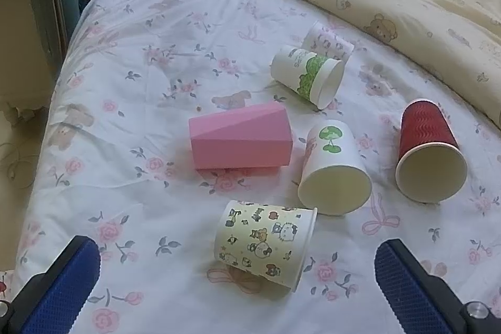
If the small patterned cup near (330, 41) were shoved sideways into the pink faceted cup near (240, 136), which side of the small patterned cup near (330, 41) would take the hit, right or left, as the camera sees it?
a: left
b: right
a: left
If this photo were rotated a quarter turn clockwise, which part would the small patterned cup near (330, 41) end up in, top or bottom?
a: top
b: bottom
b: bottom
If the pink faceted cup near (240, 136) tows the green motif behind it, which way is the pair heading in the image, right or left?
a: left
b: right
a: left
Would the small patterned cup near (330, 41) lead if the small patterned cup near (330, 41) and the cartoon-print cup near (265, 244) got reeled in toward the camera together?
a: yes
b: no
b: no
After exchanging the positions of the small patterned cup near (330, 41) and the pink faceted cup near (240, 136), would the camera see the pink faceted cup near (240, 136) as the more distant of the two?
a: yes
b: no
a: yes
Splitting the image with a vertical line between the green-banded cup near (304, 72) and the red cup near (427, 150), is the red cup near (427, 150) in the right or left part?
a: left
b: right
b: right
